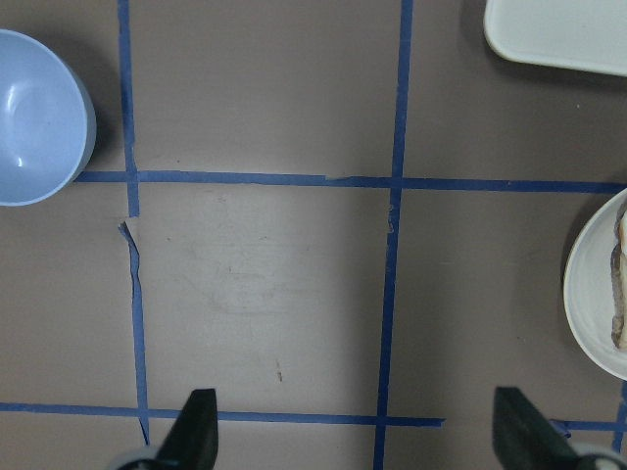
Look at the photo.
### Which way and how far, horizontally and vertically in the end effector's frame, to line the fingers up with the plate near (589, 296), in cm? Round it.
right 24 / down 3

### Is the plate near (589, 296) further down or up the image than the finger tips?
up

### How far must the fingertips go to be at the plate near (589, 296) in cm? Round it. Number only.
36

